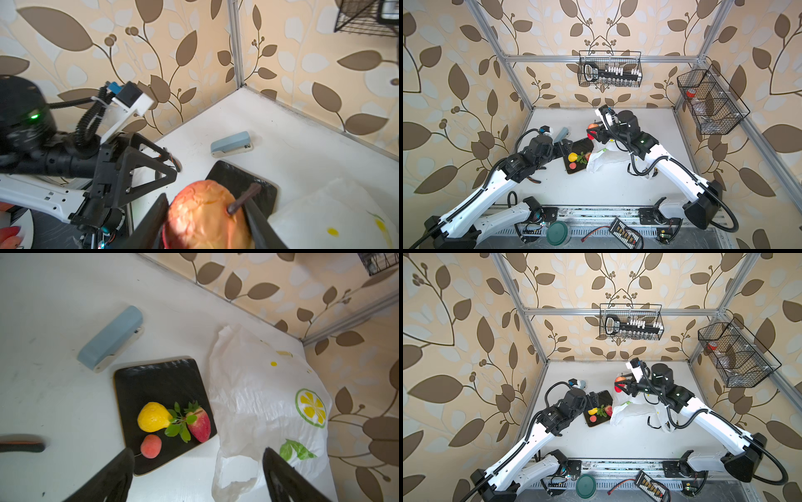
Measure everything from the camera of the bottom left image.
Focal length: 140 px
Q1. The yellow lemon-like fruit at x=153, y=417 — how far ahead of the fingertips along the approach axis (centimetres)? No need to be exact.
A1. 14 cm.

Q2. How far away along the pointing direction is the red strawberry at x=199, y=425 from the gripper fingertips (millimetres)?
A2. 167 mm.

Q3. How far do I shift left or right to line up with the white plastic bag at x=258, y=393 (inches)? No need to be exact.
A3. Right: 5 in.

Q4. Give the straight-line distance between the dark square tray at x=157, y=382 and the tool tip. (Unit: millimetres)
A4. 255 mm.

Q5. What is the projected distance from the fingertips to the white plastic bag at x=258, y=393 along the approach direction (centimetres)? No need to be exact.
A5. 20 cm.

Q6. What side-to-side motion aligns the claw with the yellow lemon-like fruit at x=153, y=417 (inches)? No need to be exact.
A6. Left: 3 in.

